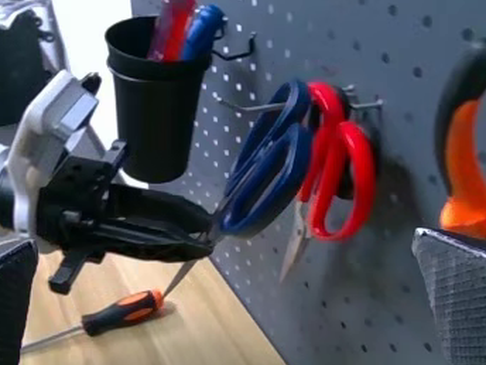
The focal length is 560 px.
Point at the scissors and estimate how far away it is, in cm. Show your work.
Pixel: (270, 169)
Opposite edges: (239, 236), (307, 90)
Span in pixels = √((307 - 239)² + (236 - 90)²) = 161 px
Physical span ≈ 8.9 cm
Distance = focal length · physical span / span in pixels = 560 · 8.9 / 161 = 31.0 cm
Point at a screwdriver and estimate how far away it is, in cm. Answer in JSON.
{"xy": [132, 310], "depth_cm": 56.0}
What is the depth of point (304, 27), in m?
0.343
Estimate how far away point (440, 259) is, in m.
0.097
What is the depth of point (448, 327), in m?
0.095
